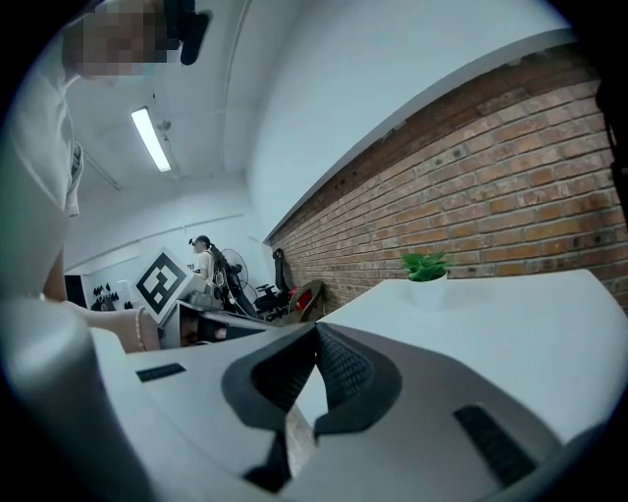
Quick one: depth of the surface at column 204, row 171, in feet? 8.1
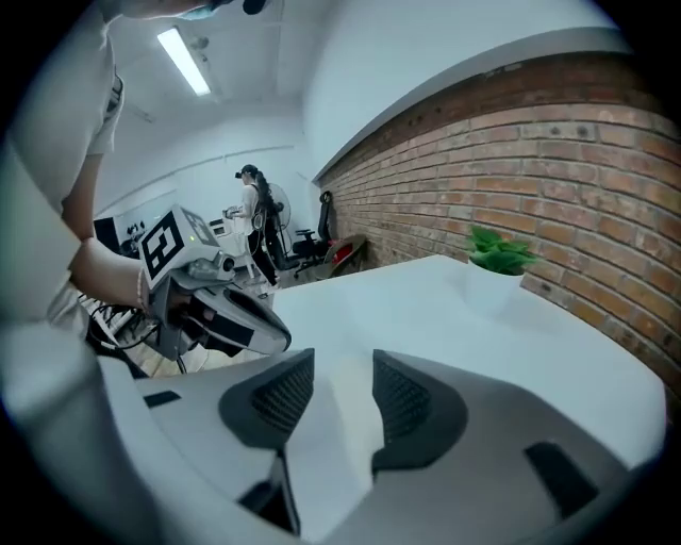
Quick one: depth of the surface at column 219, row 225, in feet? 7.1
